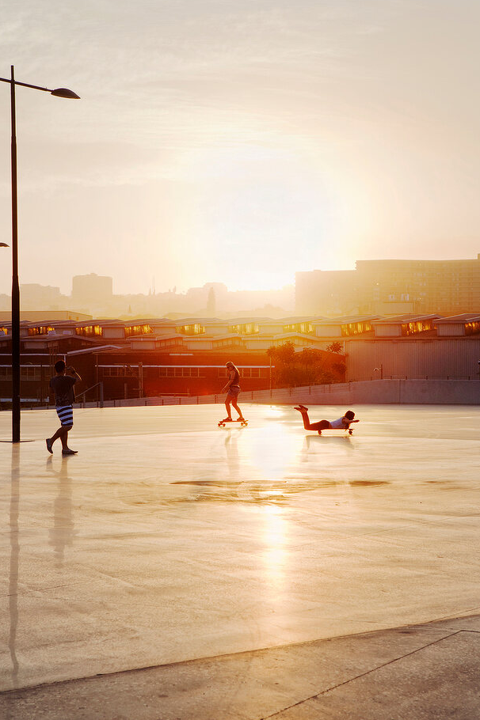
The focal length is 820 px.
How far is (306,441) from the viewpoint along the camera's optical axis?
18642mm

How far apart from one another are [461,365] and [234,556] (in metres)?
74.9

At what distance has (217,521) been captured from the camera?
27.8 feet

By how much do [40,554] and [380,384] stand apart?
38098mm

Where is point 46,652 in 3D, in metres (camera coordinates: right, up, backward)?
(-1.07, -1.62, -4.53)

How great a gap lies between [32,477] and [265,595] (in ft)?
23.8

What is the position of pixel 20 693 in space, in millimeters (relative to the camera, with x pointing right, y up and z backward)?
(-1067, -1622, -3962)

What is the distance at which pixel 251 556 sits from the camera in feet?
22.5

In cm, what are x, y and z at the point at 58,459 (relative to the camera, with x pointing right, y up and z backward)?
(-329, -180, -1483)

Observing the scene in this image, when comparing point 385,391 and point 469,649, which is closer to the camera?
point 469,649

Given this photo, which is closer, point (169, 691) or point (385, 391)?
point (169, 691)

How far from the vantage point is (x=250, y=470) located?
13.0 metres

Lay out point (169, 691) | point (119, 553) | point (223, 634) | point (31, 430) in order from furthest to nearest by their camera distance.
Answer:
point (31, 430), point (119, 553), point (223, 634), point (169, 691)

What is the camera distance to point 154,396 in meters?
79.4

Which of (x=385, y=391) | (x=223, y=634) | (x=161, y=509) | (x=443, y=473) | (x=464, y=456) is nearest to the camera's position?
(x=223, y=634)

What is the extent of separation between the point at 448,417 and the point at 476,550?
73.2ft

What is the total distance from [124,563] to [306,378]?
68732 millimetres

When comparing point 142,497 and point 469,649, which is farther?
point 142,497

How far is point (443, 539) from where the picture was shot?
763cm

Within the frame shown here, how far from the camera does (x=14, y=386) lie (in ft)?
59.9

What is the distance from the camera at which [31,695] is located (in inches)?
155

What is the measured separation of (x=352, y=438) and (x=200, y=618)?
47.7 ft

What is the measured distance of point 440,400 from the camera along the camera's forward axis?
4197 centimetres
